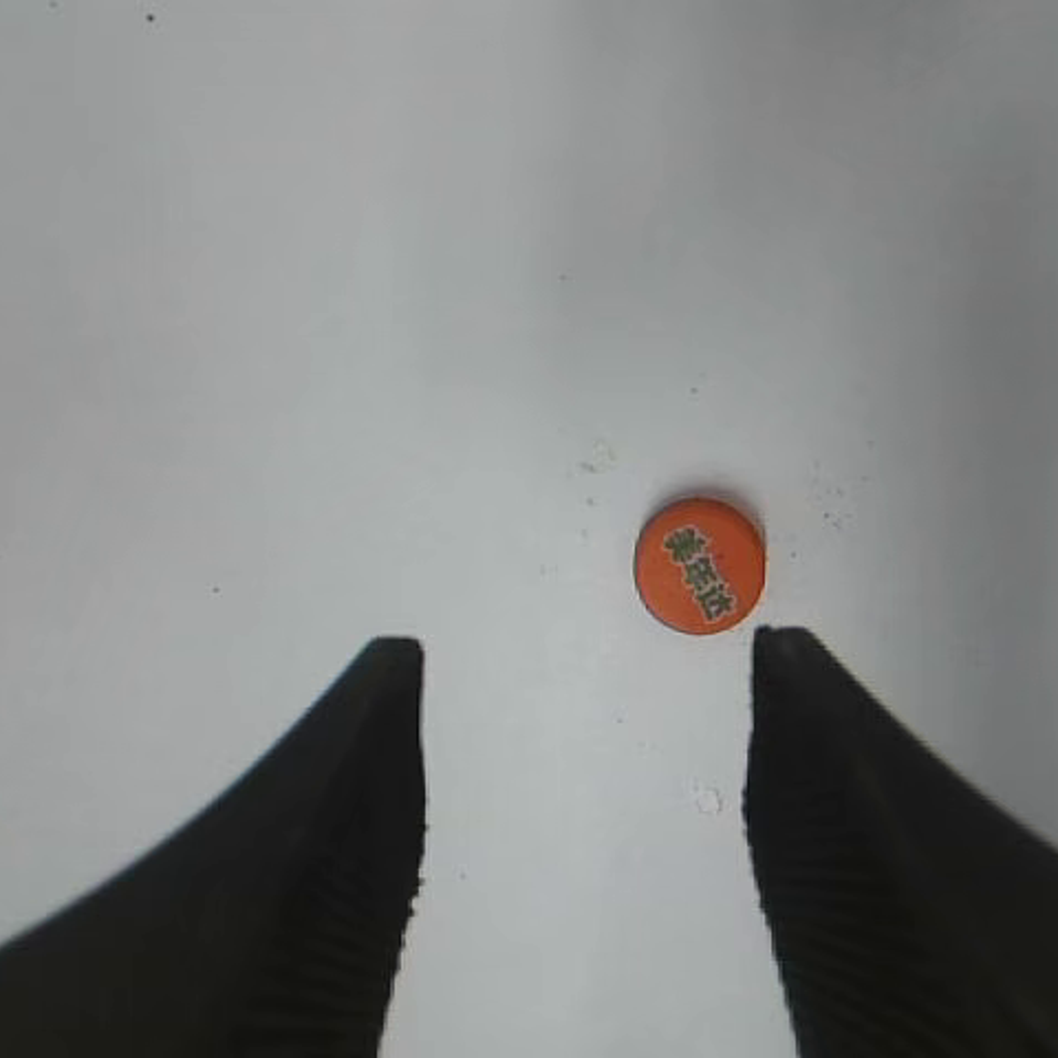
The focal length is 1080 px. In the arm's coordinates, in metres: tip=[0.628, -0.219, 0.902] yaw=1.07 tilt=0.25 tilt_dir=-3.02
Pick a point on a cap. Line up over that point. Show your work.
Cap: at (702, 565)
Going straight down, the gripper lands at: (661, 490)
Gap right in the picture ≈ 0.010 m
Gap up in the picture ≈ -0.015 m
Picture right, in the arm's axes = (cos(yaw), sin(yaw)) = (cos(1.07), sin(1.07)) = (0.480, 0.877)
Picture up, in the arm's axes = (-sin(yaw), cos(yaw)) = (-0.877, 0.480)
Move = gap right * picture right + gap up * picture up = 0.010 * (0.480, 0.877) + (-0.015) * (-0.877, 0.480) = (0.018, 0.002) m
Target = tip + move = (0.628, -0.219) + (0.018, 0.002) = (0.646, -0.217) m
Distance to move = sqrt(0.018^2 + 0.002^2) = 0.018 m
Lined up before moving (within 0.02 m)? 0.018 < 0.02, so yes
